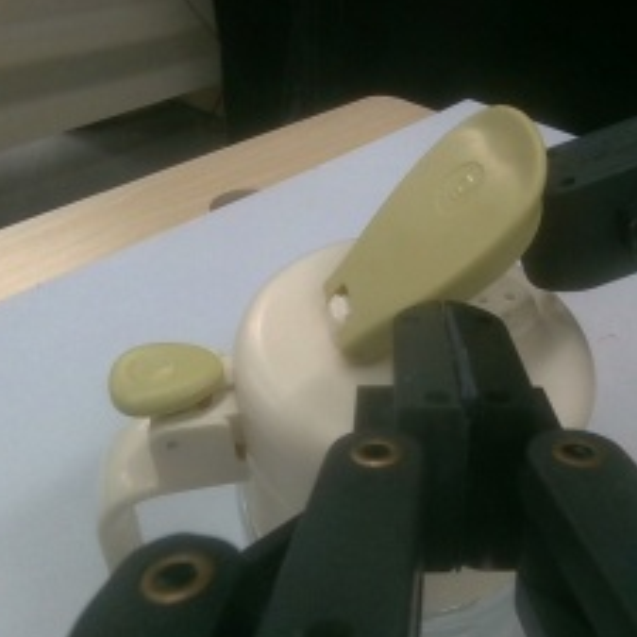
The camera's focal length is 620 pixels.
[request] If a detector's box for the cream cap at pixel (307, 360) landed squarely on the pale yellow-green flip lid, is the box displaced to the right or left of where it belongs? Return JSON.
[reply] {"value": "right"}
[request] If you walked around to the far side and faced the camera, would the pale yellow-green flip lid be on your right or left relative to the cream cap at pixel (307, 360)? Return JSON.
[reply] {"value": "left"}
